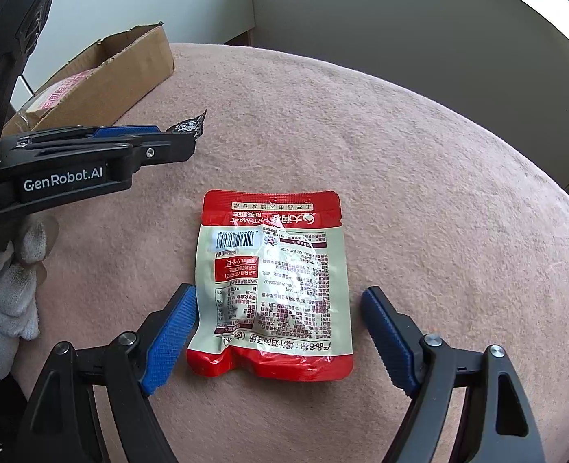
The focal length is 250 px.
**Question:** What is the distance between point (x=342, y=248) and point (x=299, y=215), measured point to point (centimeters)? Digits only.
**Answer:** 2.9

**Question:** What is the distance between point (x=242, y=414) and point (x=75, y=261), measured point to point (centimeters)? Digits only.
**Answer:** 14.0

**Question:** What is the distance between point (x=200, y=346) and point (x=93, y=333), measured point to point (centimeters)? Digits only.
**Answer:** 7.3

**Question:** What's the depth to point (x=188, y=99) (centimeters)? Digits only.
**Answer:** 19.0

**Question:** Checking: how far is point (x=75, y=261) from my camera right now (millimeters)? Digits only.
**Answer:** 124

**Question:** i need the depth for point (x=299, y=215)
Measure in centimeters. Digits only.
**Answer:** 13.2

